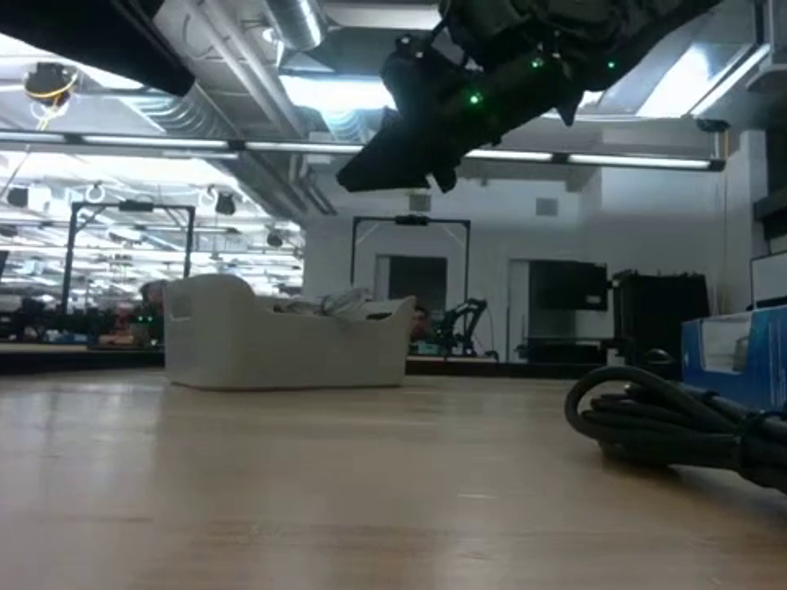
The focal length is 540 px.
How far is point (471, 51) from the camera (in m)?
0.480
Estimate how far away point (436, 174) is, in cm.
56.5
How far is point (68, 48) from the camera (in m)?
0.201
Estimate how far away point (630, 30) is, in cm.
43.1
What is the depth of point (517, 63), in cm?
45.2
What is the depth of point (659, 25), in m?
0.446
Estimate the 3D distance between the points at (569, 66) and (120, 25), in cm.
36.3
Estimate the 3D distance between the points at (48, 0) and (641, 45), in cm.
41.6
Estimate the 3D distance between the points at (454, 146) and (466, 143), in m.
0.016
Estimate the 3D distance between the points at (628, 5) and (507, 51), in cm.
10.6
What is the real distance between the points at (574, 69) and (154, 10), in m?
0.321
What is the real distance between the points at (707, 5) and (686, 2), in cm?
3.7
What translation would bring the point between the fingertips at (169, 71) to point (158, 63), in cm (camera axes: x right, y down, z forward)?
0.1, 0.1, -0.9
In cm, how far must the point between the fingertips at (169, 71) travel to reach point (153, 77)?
1.0
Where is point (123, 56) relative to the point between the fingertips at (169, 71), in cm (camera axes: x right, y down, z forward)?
-1.1, -0.1, -1.2
